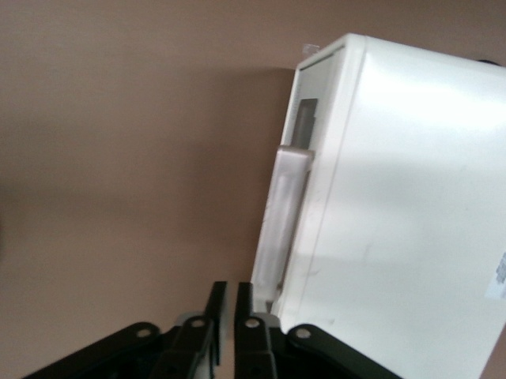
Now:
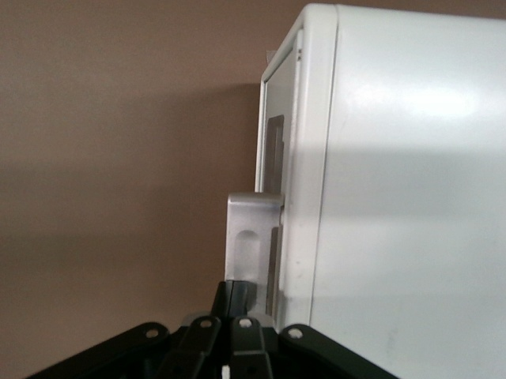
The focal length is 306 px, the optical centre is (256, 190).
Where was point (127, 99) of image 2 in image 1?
[186, 68]
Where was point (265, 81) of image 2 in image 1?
[300, 69]
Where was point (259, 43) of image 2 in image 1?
[298, 36]
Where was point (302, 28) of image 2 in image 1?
[342, 47]
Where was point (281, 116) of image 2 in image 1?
[314, 99]
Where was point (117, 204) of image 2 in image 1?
[166, 151]
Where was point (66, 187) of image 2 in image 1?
[127, 132]
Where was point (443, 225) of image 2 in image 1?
[410, 182]
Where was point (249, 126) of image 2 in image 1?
[280, 103]
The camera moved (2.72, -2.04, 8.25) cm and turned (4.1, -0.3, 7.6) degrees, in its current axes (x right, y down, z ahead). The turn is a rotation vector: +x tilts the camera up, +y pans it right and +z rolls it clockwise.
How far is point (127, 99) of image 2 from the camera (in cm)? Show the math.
Same point in image 1: (186, 68)
Lens distortion: small
With the camera's turn undone = (186, 68) rotated by (-4.1, 0.3, -7.6) degrees = (176, 103)
Parallax in x = 176 − 127 = 49 px
Pixels from centre = 176 − 256 = -80 px
Depth = (focal length × move right − pixels from centre × move ahead) ÷ parallax = (306 × 2.72 − (-80) × 8.25) ÷ 49 = (832.32 − (-660)) ÷ 49 = 1492.32 ÷ 49 = 30.5 cm
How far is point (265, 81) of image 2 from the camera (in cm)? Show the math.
Same point in image 1: (300, 69)
Lens distortion: small
With the camera's turn undone = (300, 69) rotated by (-4.1, 0.3, -7.6) degrees = (286, 89)
Parallax in x = 286 − 265 = 21 px
Pixels from centre = 286 − 256 = 30 px
Depth = (focal length × move right − pixels from centre × move ahead) ÷ parallax = (306 × 2.72 − 30 × 8.25) ÷ 21 = (832.32 − 247.5) ÷ 21 = 584.82 ÷ 21 = 27.8 cm
